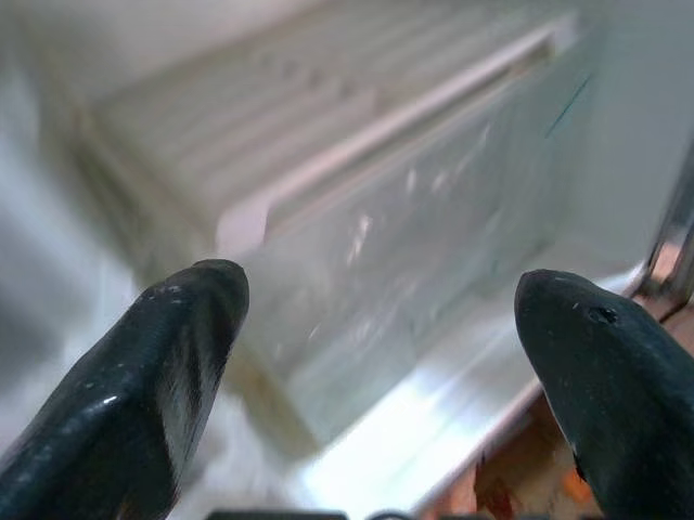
Q1. From this vantage point, how far off is the spot at (335,78) in centimetres? Round it. Digits only.
A1. 25

Q2. Locate a crisper drawer and estimate the distance from the camera (centimetres).
A2. (413,250), 31 cm

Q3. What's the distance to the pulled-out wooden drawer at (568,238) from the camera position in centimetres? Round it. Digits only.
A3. no pulled-out wooden drawer in this image

